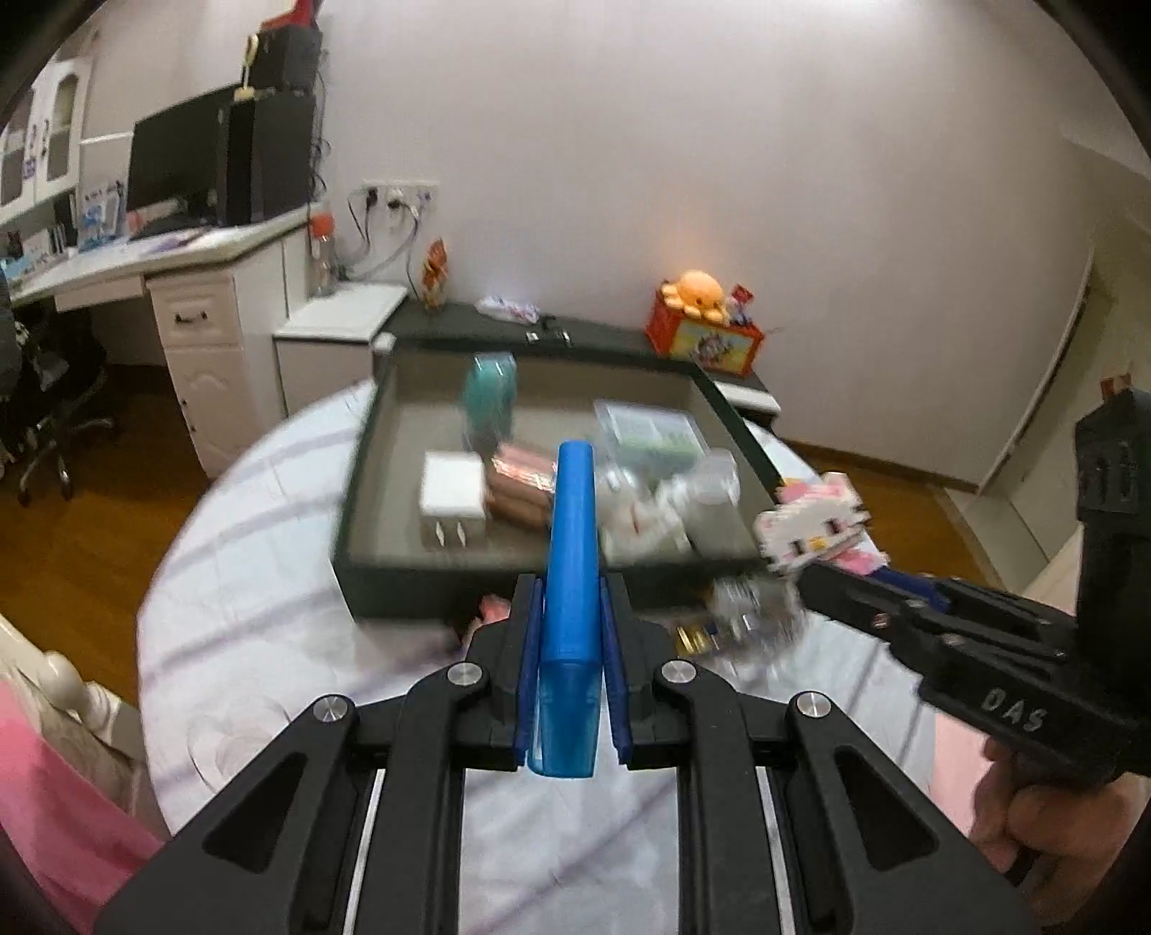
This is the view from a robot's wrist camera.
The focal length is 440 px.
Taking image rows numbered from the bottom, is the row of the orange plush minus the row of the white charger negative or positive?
positive
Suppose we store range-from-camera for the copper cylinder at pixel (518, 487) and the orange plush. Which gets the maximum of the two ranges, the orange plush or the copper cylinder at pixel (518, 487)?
the orange plush
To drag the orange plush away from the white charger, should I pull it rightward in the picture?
yes
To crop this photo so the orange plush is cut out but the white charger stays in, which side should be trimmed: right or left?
right
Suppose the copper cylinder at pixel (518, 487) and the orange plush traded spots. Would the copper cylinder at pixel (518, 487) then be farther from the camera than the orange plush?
yes
